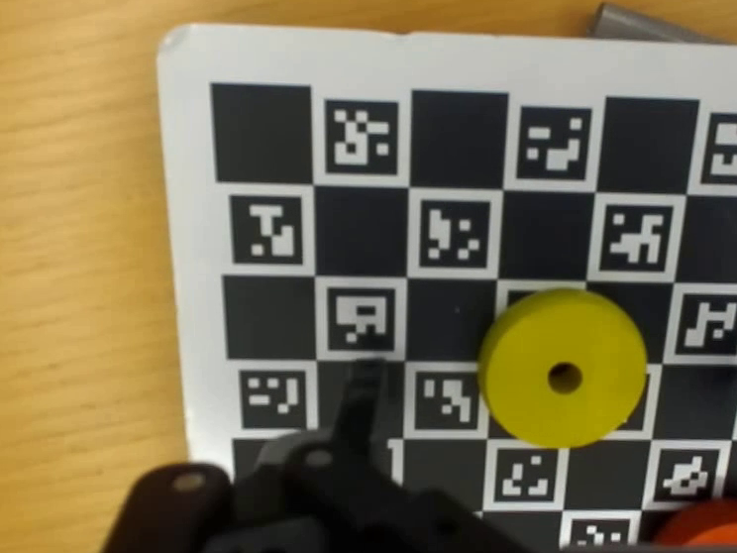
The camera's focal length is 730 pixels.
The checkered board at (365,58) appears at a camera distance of 146 millimetres.
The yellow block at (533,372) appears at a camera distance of 154 millimetres.
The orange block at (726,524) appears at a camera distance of 163 millimetres.
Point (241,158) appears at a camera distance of 153 millimetres.
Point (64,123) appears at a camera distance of 173 millimetres.
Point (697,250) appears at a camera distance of 154 millimetres.
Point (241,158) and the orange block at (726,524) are 139 millimetres apart.
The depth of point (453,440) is 171 millimetres.
